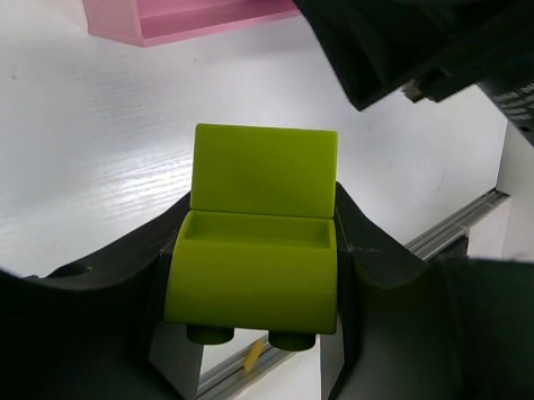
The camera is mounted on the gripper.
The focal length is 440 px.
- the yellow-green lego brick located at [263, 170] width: 0.02 metres
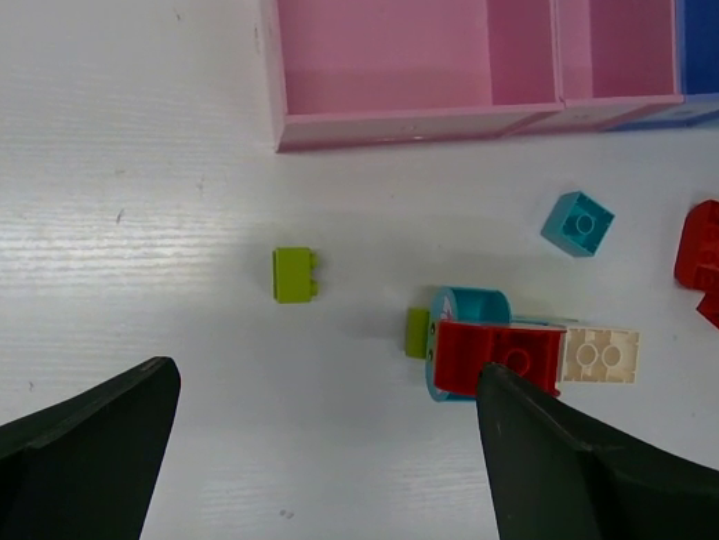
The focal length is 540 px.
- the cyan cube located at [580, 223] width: 0.04 metres
